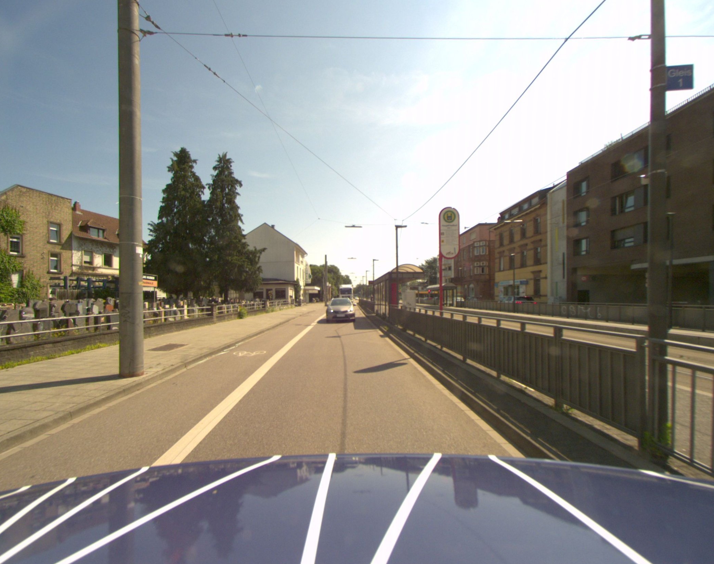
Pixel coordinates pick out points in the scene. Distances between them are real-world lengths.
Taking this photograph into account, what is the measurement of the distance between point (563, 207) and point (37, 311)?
44.0m

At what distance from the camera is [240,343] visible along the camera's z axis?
10.6m

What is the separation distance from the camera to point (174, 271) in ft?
90.8

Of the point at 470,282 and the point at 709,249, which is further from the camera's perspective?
the point at 470,282

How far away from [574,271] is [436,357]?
33.4 meters

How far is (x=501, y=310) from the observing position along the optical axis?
28.1 metres

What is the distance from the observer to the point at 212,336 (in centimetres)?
1179

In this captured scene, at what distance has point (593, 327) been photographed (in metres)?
14.7

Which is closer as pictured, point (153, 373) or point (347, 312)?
point (153, 373)

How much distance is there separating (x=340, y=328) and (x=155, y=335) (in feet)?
26.8

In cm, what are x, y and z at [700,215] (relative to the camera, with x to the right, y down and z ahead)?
(2213, -424, 2241)

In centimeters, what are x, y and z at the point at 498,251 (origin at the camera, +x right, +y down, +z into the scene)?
(2176, -461, 5073)

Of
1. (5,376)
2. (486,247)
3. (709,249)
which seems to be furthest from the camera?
(486,247)

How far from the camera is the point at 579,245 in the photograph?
33630 millimetres

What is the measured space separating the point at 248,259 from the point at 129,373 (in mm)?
24915

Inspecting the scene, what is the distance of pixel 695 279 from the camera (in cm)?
2824

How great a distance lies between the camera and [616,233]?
29.1 meters

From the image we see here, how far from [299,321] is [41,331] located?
13871 mm

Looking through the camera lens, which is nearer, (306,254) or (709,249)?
(709,249)

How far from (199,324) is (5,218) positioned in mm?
28424

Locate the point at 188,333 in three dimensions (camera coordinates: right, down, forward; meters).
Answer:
(-7.01, 2.15, 12.26)

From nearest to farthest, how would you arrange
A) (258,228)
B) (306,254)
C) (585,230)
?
(585,230)
(258,228)
(306,254)

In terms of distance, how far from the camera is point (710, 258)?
70.9 ft
